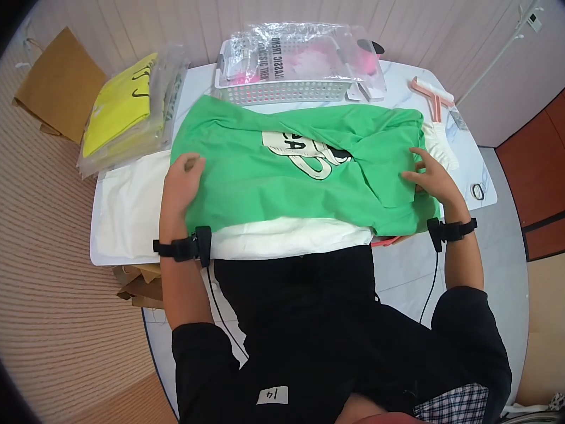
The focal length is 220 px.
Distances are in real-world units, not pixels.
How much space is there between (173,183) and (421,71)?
2.995 ft

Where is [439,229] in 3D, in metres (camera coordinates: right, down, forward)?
(0.312, 0.036, 0.354)

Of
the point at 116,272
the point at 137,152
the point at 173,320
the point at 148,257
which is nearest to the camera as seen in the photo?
the point at 173,320

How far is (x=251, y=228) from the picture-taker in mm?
400

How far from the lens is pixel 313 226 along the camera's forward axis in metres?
0.40

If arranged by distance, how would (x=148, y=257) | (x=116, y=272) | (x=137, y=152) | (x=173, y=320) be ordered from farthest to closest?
1. (x=116, y=272)
2. (x=137, y=152)
3. (x=148, y=257)
4. (x=173, y=320)

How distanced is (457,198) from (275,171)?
1.173ft

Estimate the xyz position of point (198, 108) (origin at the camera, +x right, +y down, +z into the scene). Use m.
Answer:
(-0.216, -0.258, 0.478)

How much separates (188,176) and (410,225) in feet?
1.43

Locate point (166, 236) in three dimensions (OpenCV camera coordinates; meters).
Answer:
(-0.180, 0.037, 0.302)

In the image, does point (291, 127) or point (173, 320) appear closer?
point (173, 320)

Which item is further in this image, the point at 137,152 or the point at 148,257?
the point at 137,152

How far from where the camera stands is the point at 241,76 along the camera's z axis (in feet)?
1.66

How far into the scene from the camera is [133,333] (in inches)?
32.37

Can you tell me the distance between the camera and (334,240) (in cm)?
39.0

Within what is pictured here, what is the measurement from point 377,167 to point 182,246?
15.98 inches

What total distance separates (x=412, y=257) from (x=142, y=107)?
54.34 inches

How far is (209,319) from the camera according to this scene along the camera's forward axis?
1.085ft

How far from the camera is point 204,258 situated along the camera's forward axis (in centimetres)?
35.5

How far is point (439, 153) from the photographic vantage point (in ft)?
1.46

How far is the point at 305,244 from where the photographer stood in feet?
1.27

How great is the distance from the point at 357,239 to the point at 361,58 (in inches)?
19.29

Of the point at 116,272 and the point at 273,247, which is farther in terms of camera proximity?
the point at 116,272
